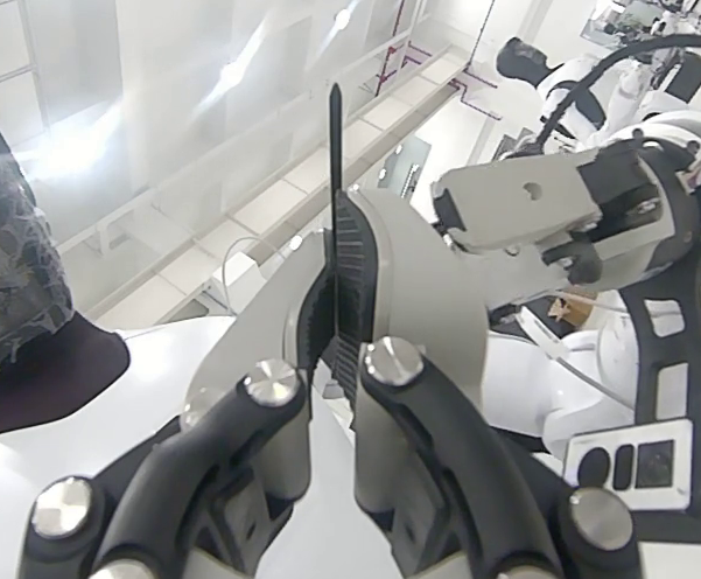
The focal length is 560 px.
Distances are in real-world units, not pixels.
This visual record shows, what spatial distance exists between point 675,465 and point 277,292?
0.518 ft

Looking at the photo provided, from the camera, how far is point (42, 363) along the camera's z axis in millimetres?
432

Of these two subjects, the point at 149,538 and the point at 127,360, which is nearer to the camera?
the point at 149,538

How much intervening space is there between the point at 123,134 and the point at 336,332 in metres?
4.058

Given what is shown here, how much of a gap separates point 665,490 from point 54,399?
0.388 metres

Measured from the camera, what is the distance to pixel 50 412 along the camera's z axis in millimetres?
405

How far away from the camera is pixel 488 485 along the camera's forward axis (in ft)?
0.250

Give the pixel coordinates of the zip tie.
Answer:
(333, 148)

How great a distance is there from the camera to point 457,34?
6.353 m

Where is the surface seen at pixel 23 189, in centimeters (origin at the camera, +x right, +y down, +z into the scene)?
(-26.8, -8.4, 44.5)

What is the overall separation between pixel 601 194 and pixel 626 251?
22 mm

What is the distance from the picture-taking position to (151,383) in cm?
41.6

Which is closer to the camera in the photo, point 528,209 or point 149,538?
point 149,538

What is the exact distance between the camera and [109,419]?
1.281 ft

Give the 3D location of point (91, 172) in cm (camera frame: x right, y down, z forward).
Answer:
(-172.6, -81.3, 368.6)

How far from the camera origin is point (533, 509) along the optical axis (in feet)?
0.243

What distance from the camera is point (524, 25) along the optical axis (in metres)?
5.900

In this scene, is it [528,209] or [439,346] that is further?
[528,209]
